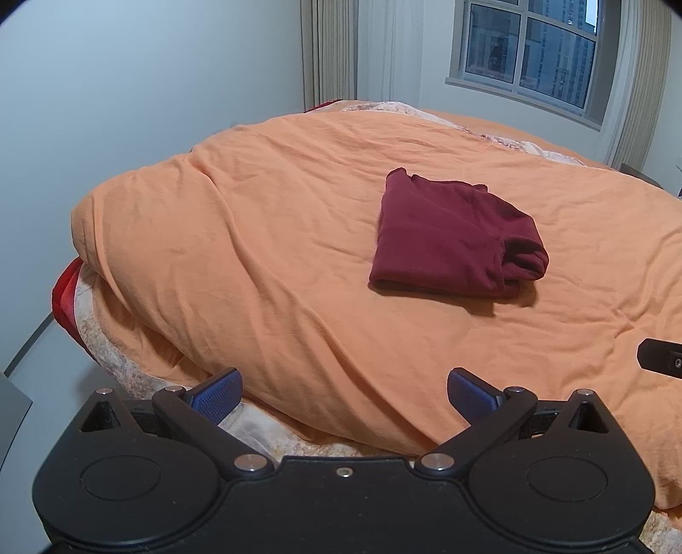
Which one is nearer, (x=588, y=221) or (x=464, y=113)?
(x=588, y=221)

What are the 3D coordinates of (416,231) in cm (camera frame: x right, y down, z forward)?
(9.5, -9.0, 43.4)

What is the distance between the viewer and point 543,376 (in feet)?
1.07

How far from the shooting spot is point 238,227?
1.671 ft

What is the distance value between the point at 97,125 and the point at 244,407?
5.291 ft

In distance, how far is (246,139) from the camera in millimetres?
720

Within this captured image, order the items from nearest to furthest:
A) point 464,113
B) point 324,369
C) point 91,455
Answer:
point 91,455
point 324,369
point 464,113

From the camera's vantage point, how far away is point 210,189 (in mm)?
584

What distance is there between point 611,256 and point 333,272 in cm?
55.4

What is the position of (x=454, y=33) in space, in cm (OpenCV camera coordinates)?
(91.4, -224.4, 194.3)

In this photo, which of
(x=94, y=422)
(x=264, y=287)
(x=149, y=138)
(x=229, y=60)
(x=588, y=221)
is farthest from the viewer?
(x=229, y=60)

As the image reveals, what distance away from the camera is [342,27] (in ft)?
6.87

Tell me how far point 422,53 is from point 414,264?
274.3 cm

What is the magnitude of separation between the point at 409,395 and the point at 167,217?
506mm

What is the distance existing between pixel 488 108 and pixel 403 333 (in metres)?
2.75

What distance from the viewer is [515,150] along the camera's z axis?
0.79 m

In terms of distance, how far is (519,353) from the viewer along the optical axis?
359mm

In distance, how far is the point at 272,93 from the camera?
2207 millimetres

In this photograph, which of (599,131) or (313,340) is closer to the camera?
(313,340)

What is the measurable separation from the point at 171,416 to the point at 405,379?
281 mm

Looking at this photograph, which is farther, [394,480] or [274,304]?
[274,304]

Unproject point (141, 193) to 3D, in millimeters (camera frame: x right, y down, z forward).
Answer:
(-429, -216, 550)

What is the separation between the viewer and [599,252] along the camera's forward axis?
0.50 metres
